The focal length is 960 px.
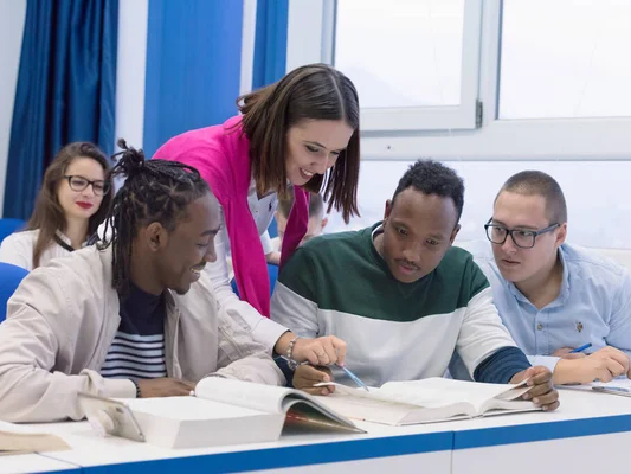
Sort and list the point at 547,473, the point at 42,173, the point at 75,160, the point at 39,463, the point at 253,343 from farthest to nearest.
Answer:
the point at 42,173
the point at 75,160
the point at 253,343
the point at 547,473
the point at 39,463

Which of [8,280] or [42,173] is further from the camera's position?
[42,173]

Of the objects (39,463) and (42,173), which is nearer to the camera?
(39,463)

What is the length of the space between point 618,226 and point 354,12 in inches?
58.5

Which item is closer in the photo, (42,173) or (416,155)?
(416,155)

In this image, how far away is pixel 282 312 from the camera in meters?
2.02

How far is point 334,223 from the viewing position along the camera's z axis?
419cm

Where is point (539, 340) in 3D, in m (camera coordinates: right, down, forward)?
(0.54, 0.25, 2.30)

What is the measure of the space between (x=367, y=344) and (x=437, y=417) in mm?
585

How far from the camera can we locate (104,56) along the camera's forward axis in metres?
4.59

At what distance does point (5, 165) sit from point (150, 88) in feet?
3.74

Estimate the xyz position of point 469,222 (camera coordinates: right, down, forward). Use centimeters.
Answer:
(60, -6, 375)

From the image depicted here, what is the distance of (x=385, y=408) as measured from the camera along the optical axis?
4.84 ft

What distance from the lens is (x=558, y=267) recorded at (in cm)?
236

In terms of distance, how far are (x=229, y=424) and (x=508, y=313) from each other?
132 centimetres

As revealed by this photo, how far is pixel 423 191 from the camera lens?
1.98m

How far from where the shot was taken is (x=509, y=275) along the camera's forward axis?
2.27 meters

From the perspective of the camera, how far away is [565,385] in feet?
6.52

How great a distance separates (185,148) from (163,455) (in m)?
1.10

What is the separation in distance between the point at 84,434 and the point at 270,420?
233 mm

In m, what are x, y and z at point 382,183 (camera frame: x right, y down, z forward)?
(0.28, -0.23, 4.02)

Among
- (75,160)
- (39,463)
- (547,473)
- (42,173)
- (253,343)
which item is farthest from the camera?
(42,173)

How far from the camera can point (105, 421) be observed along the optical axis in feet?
3.85
